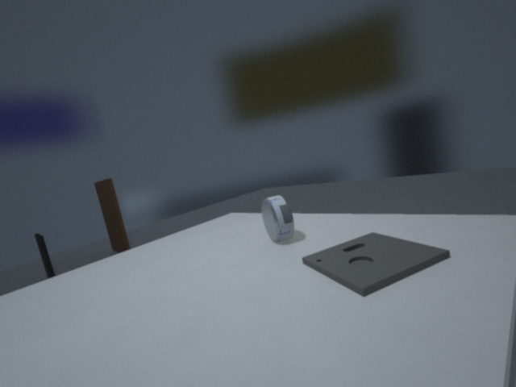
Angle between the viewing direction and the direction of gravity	83 degrees
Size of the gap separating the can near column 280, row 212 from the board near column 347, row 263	3.4 in
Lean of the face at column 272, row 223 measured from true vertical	1 degree
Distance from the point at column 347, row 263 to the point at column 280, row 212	6.3 in
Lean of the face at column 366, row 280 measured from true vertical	90 degrees
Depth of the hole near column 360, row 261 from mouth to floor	0.2 in
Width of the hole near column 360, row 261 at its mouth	1.2 in
